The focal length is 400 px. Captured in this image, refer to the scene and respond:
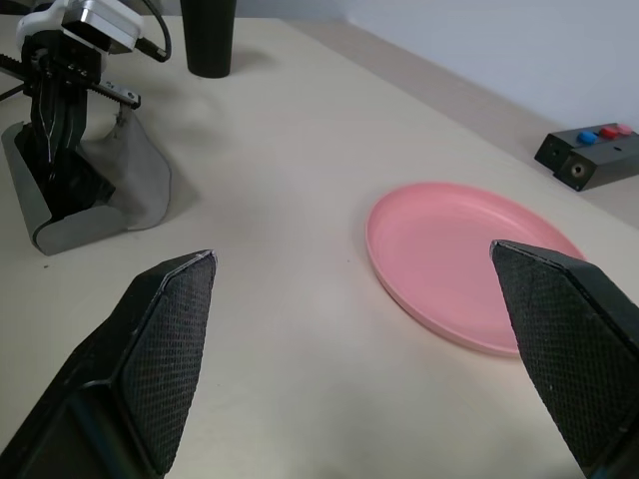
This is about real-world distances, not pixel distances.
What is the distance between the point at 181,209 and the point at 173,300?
0.277m

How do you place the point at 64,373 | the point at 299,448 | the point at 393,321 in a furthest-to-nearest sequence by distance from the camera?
1. the point at 393,321
2. the point at 299,448
3. the point at 64,373

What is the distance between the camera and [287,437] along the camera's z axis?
0.685 ft

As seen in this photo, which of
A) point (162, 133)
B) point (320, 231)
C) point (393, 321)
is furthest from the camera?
point (162, 133)

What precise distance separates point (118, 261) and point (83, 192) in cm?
6.6

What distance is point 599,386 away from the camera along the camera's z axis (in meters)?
0.064

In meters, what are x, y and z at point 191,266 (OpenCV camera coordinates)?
(-0.026, 0.006, 0.085)

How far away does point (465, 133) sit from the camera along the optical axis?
55.6 cm

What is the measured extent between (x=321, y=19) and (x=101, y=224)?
901 millimetres

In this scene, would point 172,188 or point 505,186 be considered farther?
point 505,186

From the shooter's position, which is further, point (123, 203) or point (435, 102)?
point (435, 102)

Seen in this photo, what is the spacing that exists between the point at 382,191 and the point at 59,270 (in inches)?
11.41

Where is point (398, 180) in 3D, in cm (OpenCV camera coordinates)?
(9.1, -6.3, 42.6)

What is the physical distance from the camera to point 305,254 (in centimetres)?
31.4

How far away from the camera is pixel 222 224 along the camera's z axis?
0.329 m

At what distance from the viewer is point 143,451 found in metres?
0.062

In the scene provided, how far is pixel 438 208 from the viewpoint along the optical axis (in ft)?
1.267

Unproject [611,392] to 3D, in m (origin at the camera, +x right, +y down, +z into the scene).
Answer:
(0.047, 0.025, 0.062)

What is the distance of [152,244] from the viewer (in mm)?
300

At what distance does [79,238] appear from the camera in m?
0.281

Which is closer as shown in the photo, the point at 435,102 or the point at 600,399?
the point at 600,399

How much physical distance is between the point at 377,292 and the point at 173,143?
0.872ft

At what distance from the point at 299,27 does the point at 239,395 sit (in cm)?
83.5
